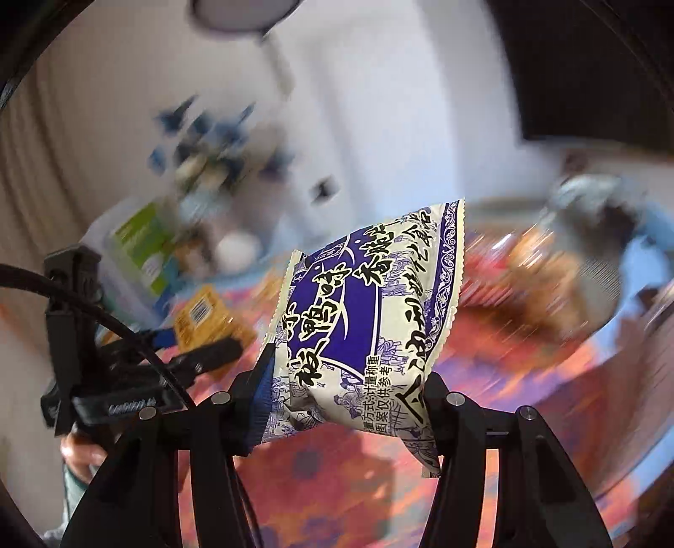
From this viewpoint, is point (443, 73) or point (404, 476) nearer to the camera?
point (404, 476)

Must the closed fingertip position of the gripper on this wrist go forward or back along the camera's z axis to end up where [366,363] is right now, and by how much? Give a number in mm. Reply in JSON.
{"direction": "back", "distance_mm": 38}

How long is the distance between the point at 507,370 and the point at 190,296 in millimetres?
609

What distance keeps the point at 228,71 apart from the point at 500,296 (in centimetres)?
57.1

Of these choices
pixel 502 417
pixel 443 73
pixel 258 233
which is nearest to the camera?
pixel 502 417

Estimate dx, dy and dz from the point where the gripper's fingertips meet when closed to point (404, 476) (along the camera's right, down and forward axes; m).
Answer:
(0.061, 0.138, 0.047)

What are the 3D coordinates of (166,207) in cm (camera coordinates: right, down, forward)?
(-42.9, -18.8, 53.7)

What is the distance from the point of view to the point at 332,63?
0.330 meters

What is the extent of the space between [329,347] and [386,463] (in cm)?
17.7

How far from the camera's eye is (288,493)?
0.188 metres

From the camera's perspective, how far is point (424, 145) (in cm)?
41.6

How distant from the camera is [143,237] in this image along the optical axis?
0.468 m

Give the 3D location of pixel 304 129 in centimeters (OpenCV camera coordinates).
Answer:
(-5.6, -28.0, 41.8)

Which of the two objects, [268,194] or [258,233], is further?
[258,233]

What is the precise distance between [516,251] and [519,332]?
0.115m

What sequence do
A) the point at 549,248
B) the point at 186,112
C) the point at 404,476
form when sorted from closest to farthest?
1. the point at 404,476
2. the point at 549,248
3. the point at 186,112

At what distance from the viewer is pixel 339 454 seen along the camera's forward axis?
8.36 inches

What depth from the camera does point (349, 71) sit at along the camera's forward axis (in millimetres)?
339

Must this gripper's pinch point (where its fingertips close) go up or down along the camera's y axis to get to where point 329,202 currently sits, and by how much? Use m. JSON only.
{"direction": "up", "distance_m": 0.175}

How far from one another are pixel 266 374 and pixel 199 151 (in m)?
0.477

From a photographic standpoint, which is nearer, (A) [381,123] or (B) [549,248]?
(B) [549,248]

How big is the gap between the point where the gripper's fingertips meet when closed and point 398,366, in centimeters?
4.8

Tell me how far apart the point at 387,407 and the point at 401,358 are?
0.063ft

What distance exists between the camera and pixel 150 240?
0.492 meters

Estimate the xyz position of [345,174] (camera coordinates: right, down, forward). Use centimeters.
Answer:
(2.1, -20.7, 47.2)

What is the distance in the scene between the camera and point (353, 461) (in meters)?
0.202

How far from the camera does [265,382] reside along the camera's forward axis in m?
0.093
